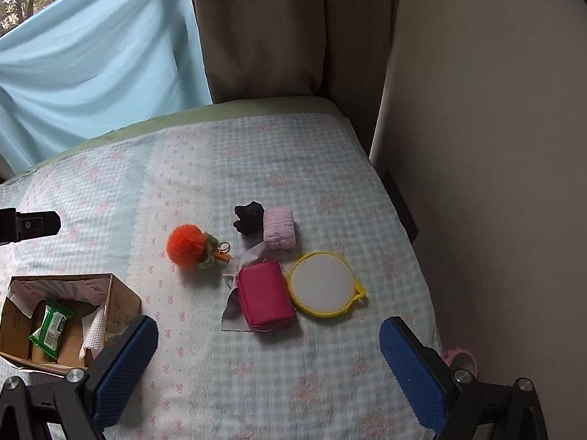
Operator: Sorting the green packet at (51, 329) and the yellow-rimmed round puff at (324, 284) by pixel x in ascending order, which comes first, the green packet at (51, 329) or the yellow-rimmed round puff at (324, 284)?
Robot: the green packet
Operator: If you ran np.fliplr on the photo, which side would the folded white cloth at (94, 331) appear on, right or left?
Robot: right
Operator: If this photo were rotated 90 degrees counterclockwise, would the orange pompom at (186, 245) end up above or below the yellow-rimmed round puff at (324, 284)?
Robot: below
